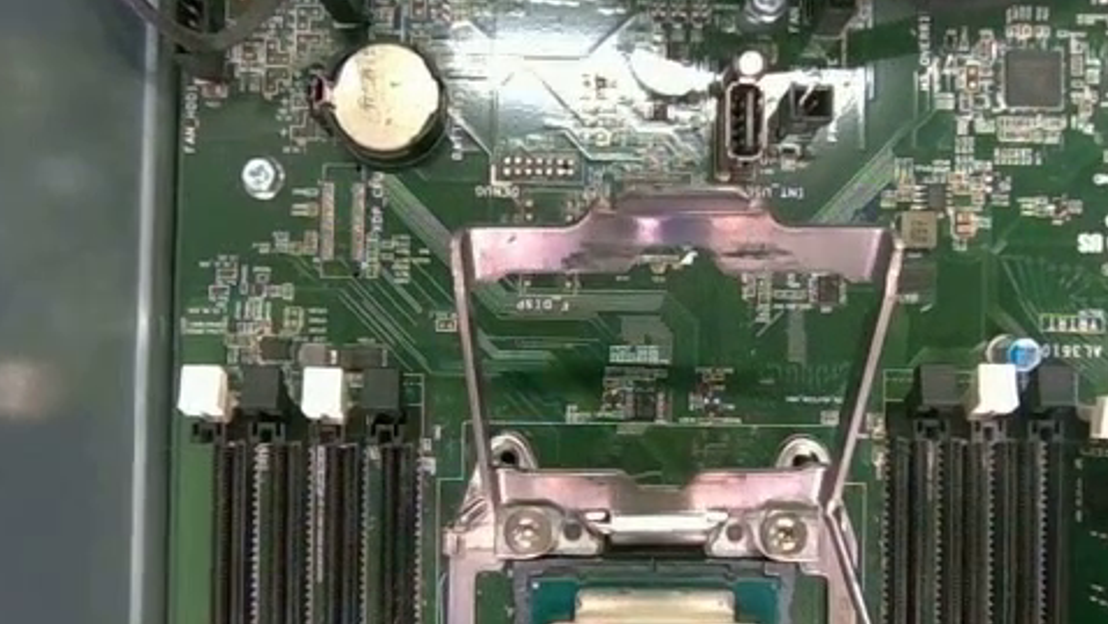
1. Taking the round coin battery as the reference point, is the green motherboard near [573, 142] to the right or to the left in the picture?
Right
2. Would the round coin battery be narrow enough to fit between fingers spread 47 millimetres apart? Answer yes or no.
Yes
